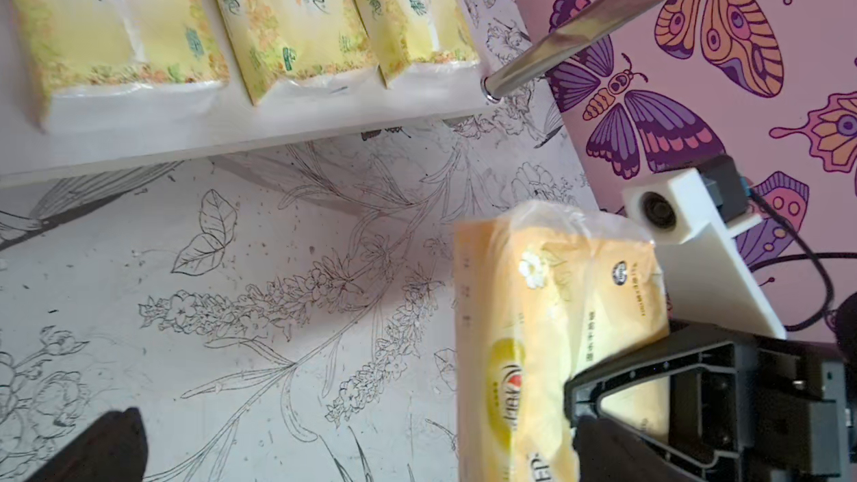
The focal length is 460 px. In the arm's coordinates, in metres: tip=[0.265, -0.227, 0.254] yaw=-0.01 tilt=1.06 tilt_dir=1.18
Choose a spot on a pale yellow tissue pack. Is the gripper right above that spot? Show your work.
Pale yellow tissue pack: pixel (293, 23)
Spot straight below the gripper: (137, 434)
Gap right in the image ≈ 0.033 m
Gap up in the image ≈ 0.236 m
Image right, in the arm's axes = (cos(yaw), sin(yaw)) = (cos(-0.01), sin(-0.01)) = (1.000, -0.010)
Image up, in the arm's axes = (-sin(yaw), cos(yaw)) = (0.010, 1.000)
Move = gap right × image right + gap up × image up = 0.033 × (1.000, -0.010) + 0.236 × (0.010, 1.000) = (0.035, 0.236) m
New position = tip + move = (0.265, -0.227) + (0.035, 0.236) = (0.300, 0.009) m
Distance to move = √(0.035² + 0.236²) = 0.239 m
Lined up (within 0.02 m)? 0.239 ≥ 0.02, so no
